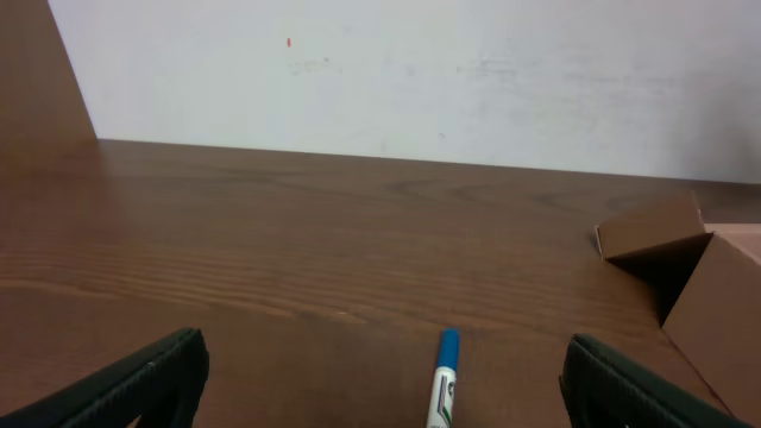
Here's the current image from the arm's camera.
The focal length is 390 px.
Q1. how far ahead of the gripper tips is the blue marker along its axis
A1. 12.1 centimetres

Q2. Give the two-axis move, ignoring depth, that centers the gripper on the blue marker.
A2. right by 4.4 centimetres; down by 14.6 centimetres

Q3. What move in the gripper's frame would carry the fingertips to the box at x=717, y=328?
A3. right by 24.1 centimetres; down by 12.2 centimetres; forward by 14.1 centimetres

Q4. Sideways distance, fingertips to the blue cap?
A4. right by 5.3 centimetres

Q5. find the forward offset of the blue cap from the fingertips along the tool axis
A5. 16.2 centimetres

